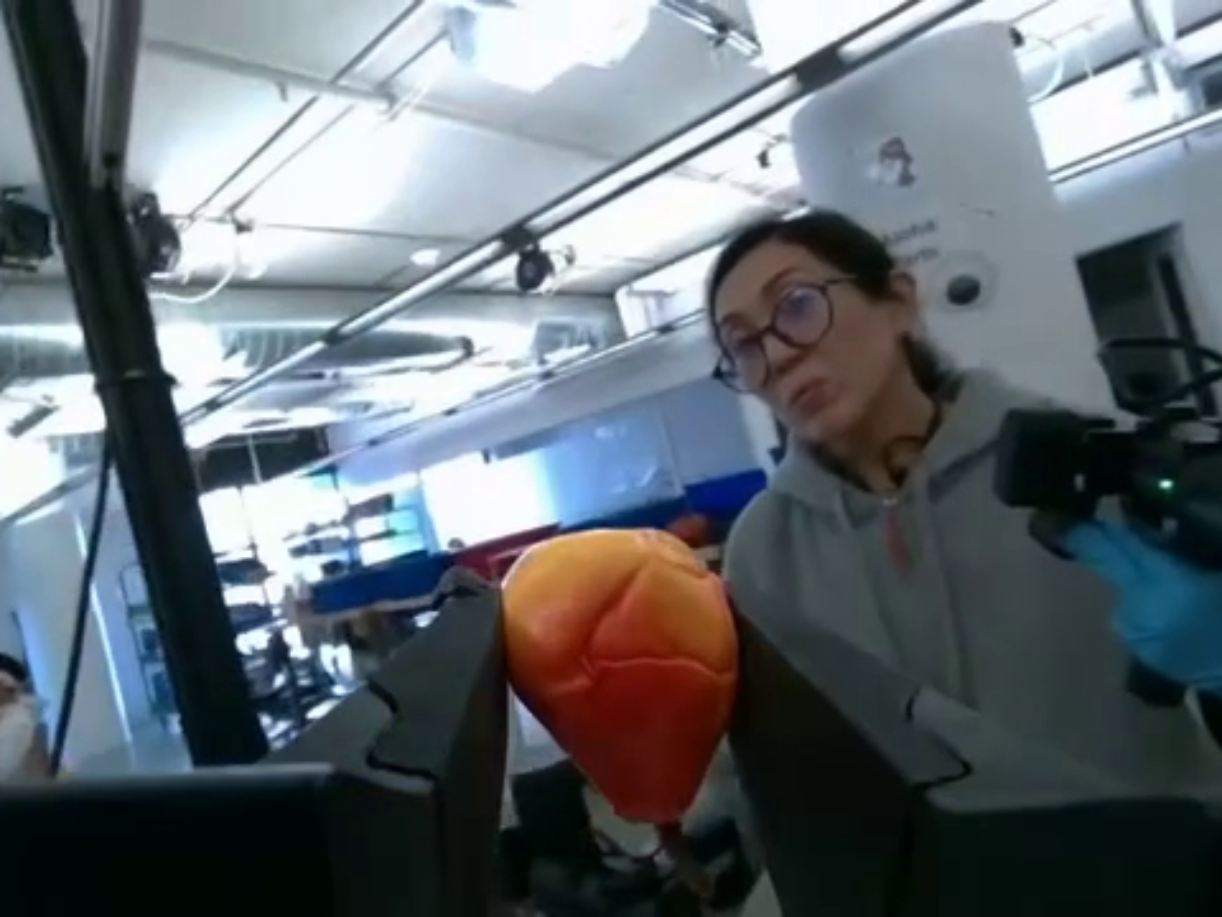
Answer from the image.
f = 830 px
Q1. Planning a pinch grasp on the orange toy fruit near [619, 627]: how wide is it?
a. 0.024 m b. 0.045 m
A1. a

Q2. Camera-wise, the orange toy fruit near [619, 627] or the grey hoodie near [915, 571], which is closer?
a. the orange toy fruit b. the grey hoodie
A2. a

